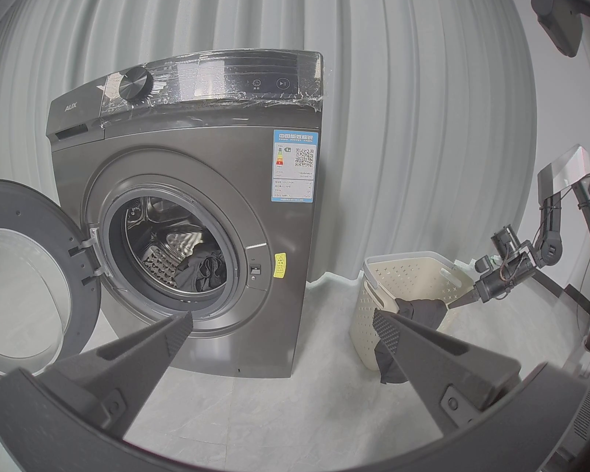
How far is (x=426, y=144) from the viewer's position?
2.712 ft

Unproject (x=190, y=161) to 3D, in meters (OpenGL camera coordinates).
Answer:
(-0.164, 0.116, -0.261)

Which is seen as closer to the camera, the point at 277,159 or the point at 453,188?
the point at 277,159

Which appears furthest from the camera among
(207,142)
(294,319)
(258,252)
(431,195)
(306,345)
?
(431,195)

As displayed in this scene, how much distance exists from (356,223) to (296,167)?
2.453 ft

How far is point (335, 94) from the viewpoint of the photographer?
0.650m

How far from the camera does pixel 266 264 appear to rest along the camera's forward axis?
35.4 cm

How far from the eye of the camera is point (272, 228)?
0.319 m

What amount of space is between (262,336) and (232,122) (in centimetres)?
46.0

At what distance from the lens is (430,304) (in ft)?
1.431

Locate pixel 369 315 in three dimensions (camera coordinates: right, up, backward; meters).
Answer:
(0.244, -0.258, -0.583)

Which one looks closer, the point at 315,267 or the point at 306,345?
the point at 306,345

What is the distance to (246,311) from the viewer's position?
402 millimetres

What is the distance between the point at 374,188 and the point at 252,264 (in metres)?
0.731

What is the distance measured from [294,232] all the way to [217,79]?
268 millimetres

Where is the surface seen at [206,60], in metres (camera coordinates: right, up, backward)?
(-0.125, 0.255, -0.193)

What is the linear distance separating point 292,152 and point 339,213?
2.449 ft

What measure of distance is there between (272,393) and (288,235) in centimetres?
54.6

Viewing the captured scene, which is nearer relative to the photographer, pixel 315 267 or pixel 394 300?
pixel 394 300

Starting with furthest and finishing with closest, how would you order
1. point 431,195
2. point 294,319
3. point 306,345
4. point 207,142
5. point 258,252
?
point 431,195
point 306,345
point 294,319
point 258,252
point 207,142

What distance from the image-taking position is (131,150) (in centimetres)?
23.6

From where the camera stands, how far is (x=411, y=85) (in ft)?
2.168

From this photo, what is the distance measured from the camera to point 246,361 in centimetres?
49.2
